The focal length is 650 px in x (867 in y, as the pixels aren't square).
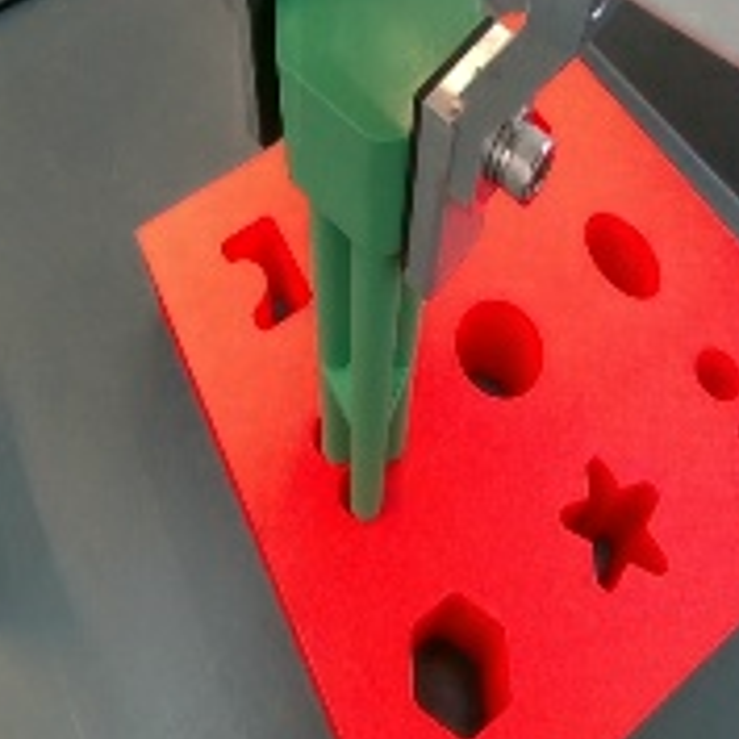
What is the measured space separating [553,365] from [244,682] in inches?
6.18

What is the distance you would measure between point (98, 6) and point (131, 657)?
317 millimetres

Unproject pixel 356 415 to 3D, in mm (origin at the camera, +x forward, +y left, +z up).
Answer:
(189, 4, -10)

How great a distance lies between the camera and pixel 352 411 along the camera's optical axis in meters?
0.190

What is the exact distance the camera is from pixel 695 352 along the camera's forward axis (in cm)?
27.3

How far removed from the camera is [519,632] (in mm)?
229

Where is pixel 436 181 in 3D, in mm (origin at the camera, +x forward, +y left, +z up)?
(116, -12, 25)

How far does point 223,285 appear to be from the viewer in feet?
0.903

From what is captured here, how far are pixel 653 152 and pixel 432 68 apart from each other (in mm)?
226

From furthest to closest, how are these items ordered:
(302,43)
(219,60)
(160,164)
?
(219,60) > (160,164) > (302,43)

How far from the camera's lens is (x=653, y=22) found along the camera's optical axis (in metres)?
0.367

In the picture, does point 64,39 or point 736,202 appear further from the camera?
point 64,39

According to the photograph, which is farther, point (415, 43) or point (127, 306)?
point (127, 306)

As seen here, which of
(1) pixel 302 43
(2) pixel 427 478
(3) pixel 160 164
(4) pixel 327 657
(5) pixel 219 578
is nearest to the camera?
(1) pixel 302 43

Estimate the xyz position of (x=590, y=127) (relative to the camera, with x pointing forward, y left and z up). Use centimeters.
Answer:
(31.7, -10.7, 8.8)

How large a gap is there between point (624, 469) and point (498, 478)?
0.047m

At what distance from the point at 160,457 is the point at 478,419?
5.72 inches

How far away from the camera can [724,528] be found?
0.246m

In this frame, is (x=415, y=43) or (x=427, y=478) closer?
(x=415, y=43)

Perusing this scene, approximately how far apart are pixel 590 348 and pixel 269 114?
0.173 meters

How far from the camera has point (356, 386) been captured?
0.180 metres

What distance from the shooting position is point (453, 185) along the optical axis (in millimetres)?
116

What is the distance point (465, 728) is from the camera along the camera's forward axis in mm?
262
